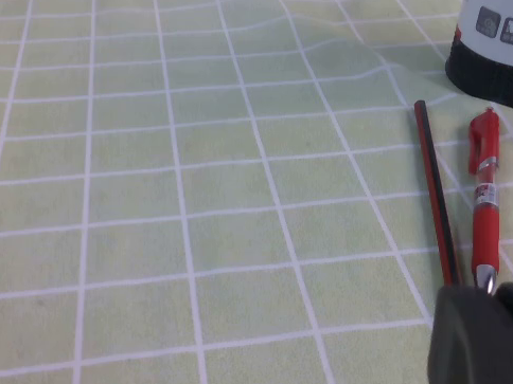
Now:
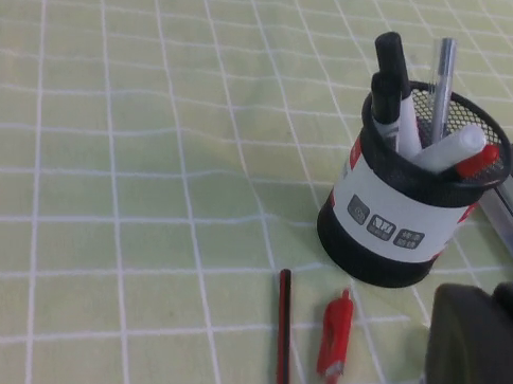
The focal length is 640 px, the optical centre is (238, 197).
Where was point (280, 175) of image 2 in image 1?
[397, 40]
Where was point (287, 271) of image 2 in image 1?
[421, 101]
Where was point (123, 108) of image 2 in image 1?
[234, 12]
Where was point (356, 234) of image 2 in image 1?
[490, 51]
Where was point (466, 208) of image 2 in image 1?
out of view
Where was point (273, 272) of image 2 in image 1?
[407, 108]
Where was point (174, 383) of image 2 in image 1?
[321, 191]
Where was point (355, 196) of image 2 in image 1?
[482, 8]
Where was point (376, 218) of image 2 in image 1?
[509, 22]
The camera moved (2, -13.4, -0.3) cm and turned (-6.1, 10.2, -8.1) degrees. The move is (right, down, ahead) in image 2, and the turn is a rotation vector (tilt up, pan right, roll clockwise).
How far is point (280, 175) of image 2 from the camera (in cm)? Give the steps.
Match in image 1: (397, 40)
Lens distortion: small
Corrected for the turn = (397, 40) rotated by (6.1, -10.2, 8.1) degrees = (308, -12)
Parallax in y = -12 - 175 = -187 px
Pixels from centre = -12 - 197 = -209 px
Depth = (focal length * move down - pixels from centre * move ahead) / parallax = (640 * (-13.4) - (-209) * (-0.3)) / (-187) = (-8576 - 62.7) / (-187) = -8638.7 / (-187) = 46.2 cm
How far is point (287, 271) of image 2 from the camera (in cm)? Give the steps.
Match in image 1: (421, 101)
Lens distortion: small
Corrected for the turn = (421, 101) rotated by (6.1, -10.2, 8.1) degrees = (321, 53)
Parallax in y = 53 - 271 = -218 px
Pixels from centre = 53 - 197 = -144 px
Depth = (focal length * move down - pixels from centre * move ahead) / parallax = (640 * (-13.4) - (-144) * (-0.3)) / (-218) = (-8576 - 43.2) / (-218) = -8619.2 / (-218) = 39.5 cm
